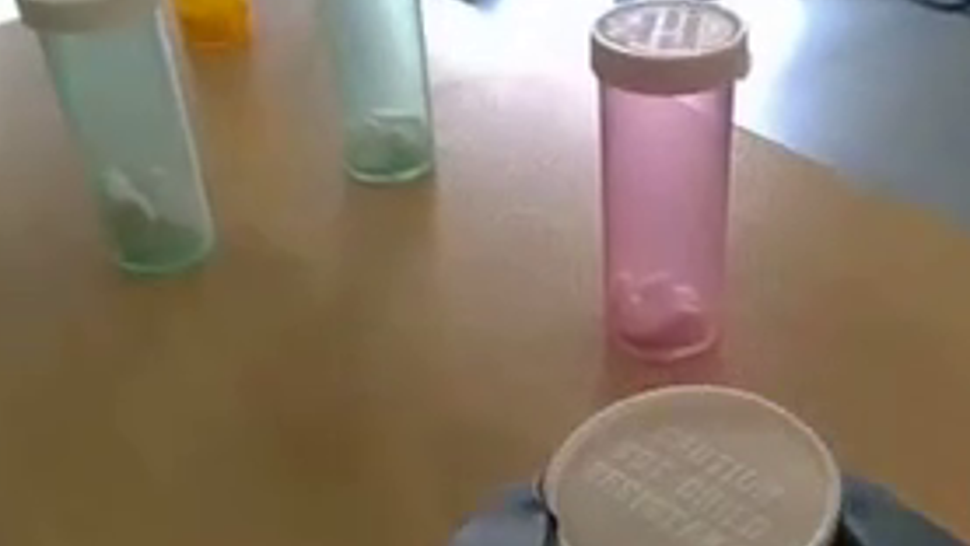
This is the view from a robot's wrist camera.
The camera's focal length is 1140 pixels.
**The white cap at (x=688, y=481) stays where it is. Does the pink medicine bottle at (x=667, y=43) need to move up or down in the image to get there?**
down

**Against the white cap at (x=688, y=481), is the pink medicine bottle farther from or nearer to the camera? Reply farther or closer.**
farther

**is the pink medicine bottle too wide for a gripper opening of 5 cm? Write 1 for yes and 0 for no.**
0

